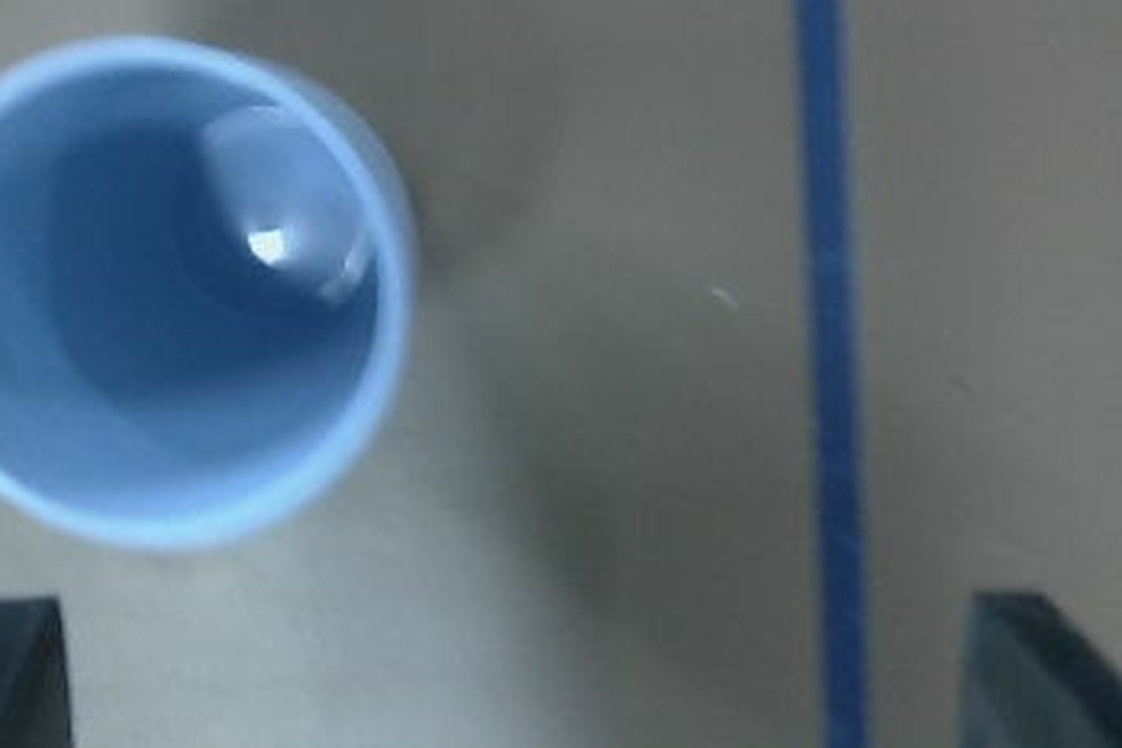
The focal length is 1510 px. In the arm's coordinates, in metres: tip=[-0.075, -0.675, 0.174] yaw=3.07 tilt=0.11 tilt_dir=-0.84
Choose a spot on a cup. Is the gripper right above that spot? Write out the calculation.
Cup: pixel (153, 253)
Where the gripper would land: (540, 349)
Error right in the image: about -0.082 m
Error up in the image: about 0.023 m
Image right, in the arm's axes = (cos(yaw), sin(yaw)) = (cos(3.07), sin(3.07)) = (-0.997, 0.072)
Image up, in the arm's axes = (-sin(yaw), cos(yaw)) = (-0.072, -0.997)
Move = error right * image right + error up * image up = -0.082 * (-0.997, 0.072) + 0.023 * (-0.072, -0.997) = (0.080, -0.029) m
New position = tip + move = (-0.075, -0.675) + (0.080, -0.029) = (0.005, -0.704) m
Distance to move = sqrt(0.080^2 + (-0.029)^2) = 0.085 m
Lined up (within 0.02 m)? 0.085 >= 0.02, so no
